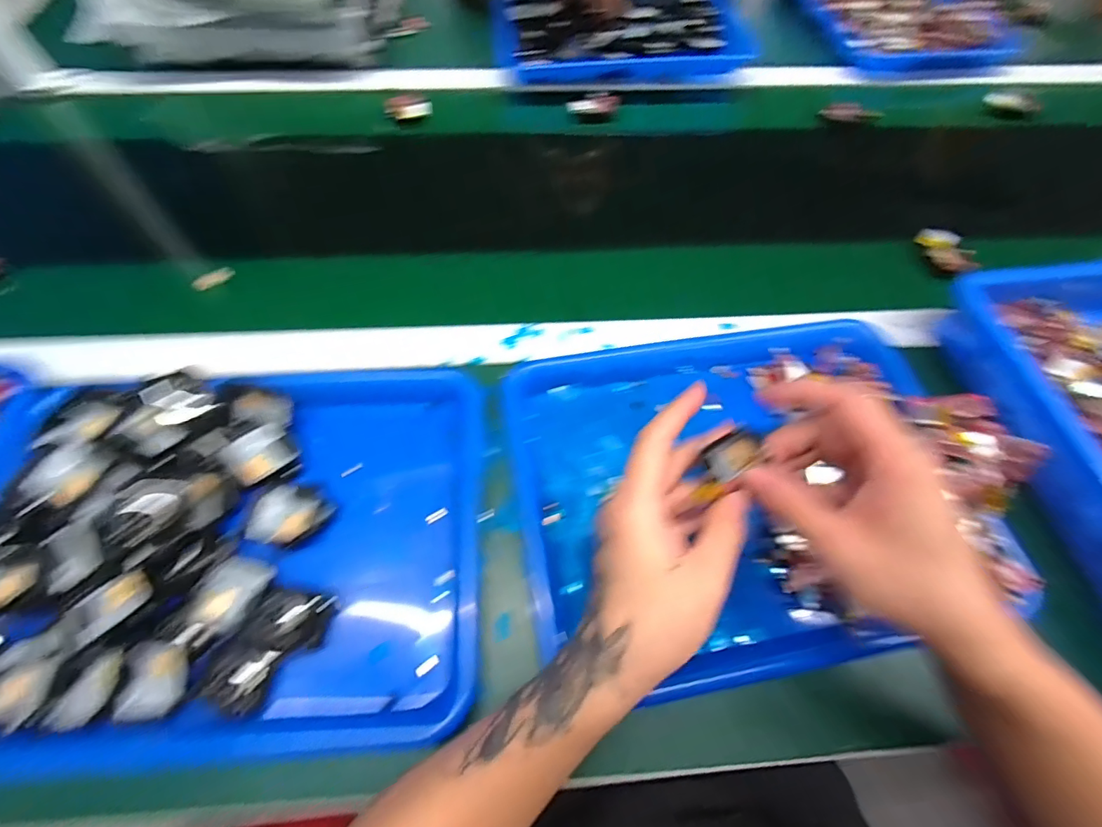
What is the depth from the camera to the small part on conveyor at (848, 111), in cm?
60.0
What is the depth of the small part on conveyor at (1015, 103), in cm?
61.8
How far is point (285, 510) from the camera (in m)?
0.33
